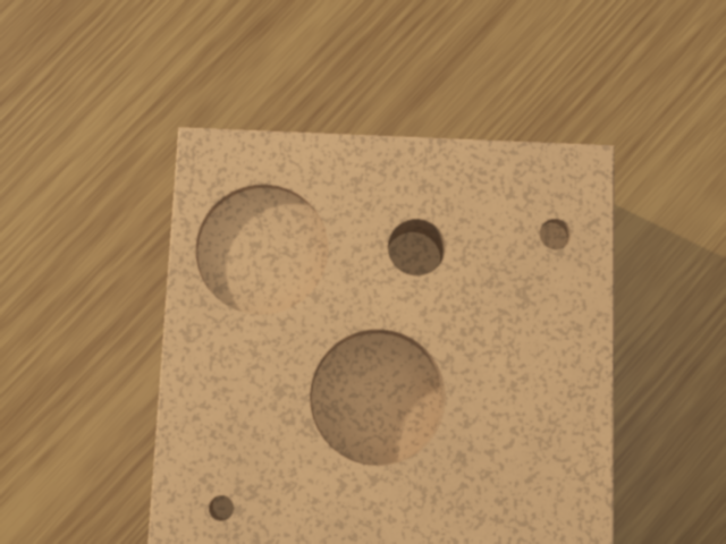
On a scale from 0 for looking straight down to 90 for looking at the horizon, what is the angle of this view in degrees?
~9°
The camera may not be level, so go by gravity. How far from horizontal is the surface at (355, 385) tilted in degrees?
~0°
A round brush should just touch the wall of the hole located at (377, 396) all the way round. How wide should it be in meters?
~0.03 m
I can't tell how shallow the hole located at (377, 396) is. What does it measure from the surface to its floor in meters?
~0.01 m
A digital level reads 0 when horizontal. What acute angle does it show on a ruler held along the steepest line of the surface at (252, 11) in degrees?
~0°
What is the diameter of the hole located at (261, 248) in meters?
~0.03 m
